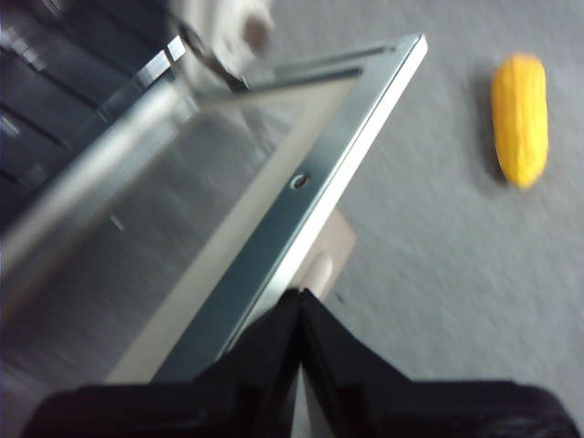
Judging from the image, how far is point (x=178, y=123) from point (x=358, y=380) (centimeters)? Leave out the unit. 25.9
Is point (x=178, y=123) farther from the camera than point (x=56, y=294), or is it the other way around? point (x=178, y=123)
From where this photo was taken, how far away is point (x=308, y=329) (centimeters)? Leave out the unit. 10.3
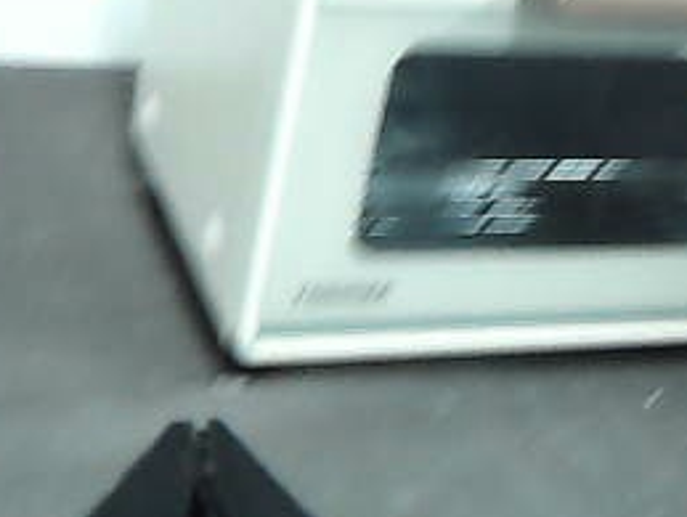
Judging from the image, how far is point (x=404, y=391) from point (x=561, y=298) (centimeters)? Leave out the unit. 7.6
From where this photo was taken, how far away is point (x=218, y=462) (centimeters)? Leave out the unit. 11.8
